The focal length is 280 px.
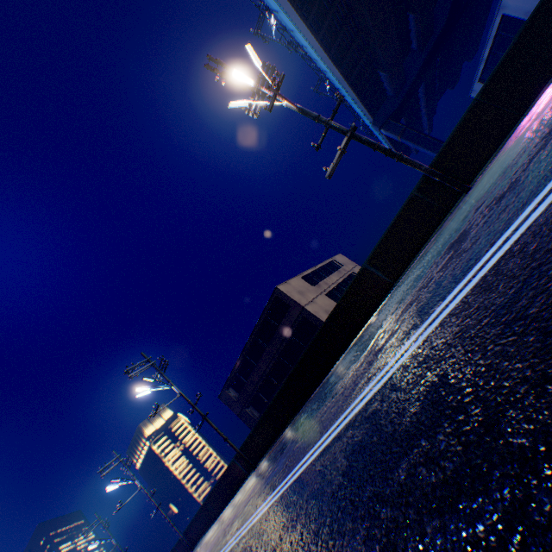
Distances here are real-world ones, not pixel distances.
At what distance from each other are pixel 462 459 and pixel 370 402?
1693mm

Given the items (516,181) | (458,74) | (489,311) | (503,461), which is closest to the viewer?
(503,461)

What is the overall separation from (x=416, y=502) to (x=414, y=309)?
2903mm

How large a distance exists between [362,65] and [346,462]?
3581cm

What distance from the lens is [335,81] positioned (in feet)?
94.0

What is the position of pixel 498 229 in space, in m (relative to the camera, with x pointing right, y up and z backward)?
(1.98, 0.41, -2.46)

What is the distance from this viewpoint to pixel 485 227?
3000mm

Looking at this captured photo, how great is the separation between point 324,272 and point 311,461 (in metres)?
29.9

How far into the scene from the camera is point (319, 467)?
8.80 feet

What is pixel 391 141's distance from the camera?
183ft

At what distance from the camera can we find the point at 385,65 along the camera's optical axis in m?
29.0

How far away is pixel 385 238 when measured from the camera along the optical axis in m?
9.59

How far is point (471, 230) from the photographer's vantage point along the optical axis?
3.60m

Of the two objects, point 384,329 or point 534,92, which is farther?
point 534,92

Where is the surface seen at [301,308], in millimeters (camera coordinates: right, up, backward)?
(2175, -2765, -23594)

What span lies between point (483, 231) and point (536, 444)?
2825mm

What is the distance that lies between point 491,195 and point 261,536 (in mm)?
5259

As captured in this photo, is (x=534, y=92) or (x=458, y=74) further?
(x=458, y=74)

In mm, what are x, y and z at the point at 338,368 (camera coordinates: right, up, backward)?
(1931, -2863, -8523)

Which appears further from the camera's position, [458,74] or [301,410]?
[458,74]

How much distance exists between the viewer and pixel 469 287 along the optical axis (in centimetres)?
212

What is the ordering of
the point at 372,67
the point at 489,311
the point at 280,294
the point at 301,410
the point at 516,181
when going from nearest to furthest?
1. the point at 489,311
2. the point at 516,181
3. the point at 301,410
4. the point at 280,294
5. the point at 372,67

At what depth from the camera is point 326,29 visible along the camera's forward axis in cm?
2106
